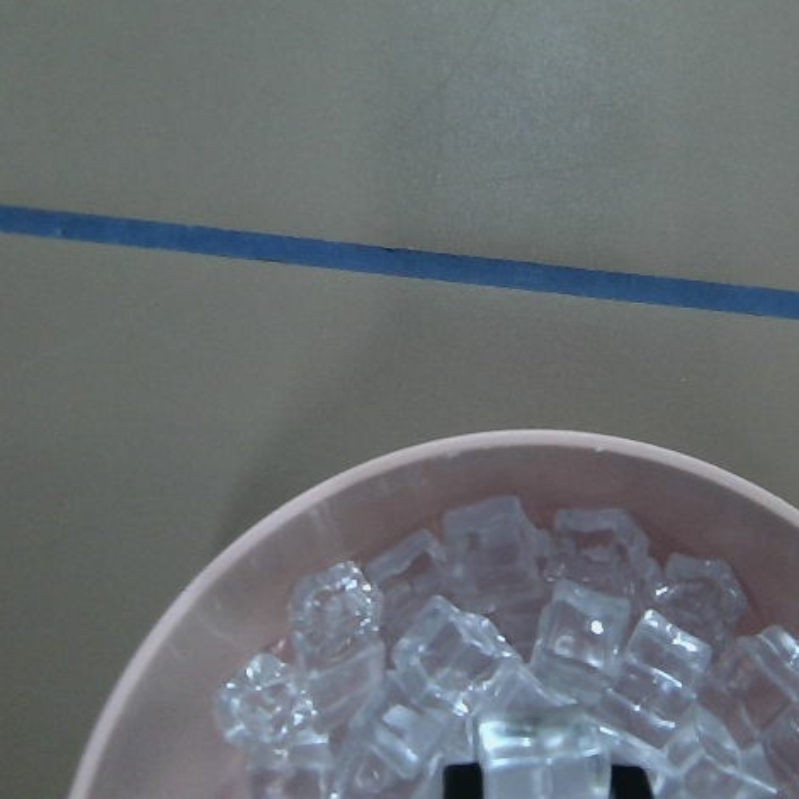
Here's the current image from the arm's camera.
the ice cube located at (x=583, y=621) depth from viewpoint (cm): 20.7
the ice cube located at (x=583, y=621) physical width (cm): 2.1
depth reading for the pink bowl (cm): 18.5
